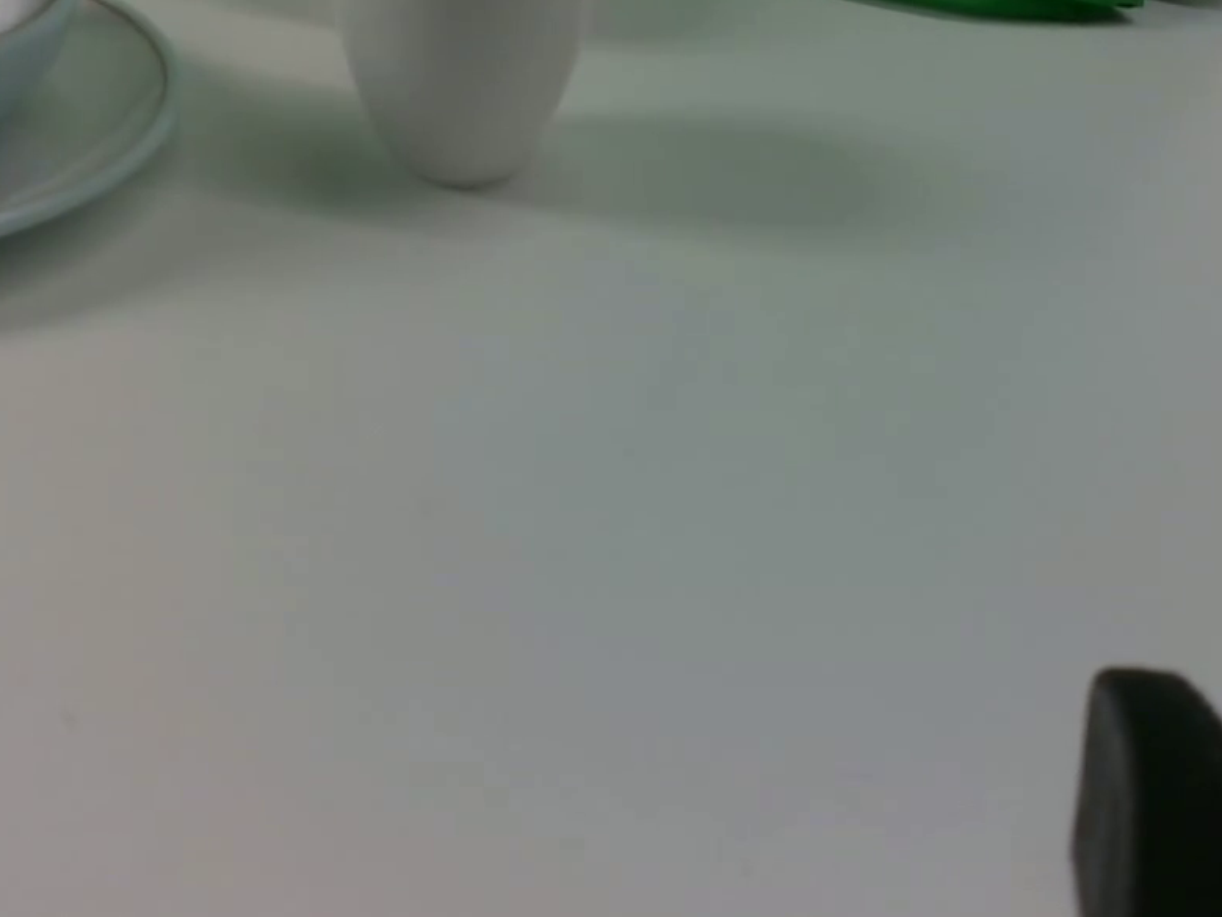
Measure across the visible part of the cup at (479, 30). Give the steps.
Physical size ≈ 6.7 cm
Edge pixels: (335, 7), (579, 46)
Apparent size = √((579 - 335)² + (46 - 7)²) = 247 px
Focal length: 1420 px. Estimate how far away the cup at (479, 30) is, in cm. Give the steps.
Depth = focal length × physical size / apparent size = 1420 × 6.7 / 247 = 38.5 cm
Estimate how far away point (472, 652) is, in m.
0.29
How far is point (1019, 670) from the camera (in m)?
0.31
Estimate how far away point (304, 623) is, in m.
0.29
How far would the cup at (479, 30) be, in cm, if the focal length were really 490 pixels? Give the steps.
Depth = focal length × physical size / apparent size = 490 × 6.7 / 247 = 13.3 cm
